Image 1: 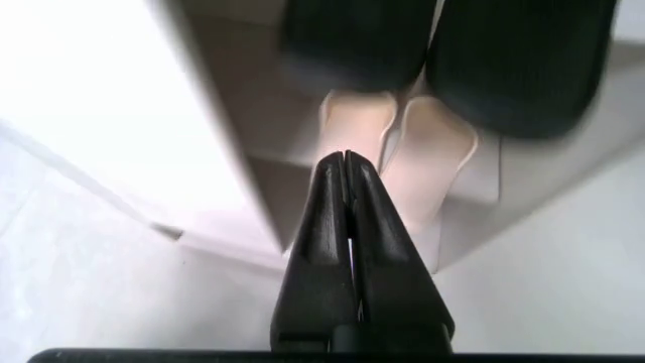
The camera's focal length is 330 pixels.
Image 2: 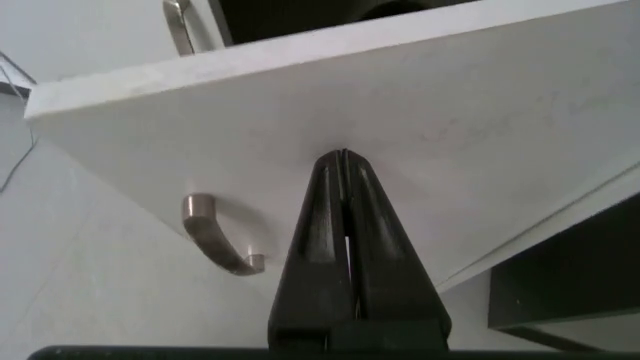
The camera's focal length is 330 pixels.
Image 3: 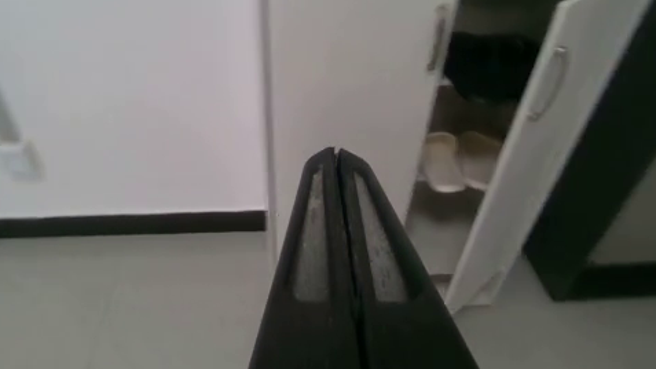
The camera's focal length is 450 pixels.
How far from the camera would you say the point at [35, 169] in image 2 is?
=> 107.6 cm
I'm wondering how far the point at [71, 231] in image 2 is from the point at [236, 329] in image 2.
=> 59.3 cm
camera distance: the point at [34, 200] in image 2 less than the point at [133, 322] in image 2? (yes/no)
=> no
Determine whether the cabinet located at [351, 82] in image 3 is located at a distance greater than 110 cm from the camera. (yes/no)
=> no
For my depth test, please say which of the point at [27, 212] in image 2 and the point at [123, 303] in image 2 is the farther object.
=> the point at [27, 212] in image 2
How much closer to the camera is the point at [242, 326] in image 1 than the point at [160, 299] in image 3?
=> 36.7 cm
